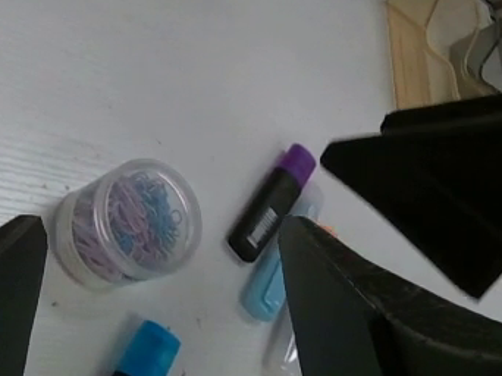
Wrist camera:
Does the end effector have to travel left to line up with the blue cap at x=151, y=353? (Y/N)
Y.

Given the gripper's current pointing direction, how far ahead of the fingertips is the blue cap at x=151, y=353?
30 mm.

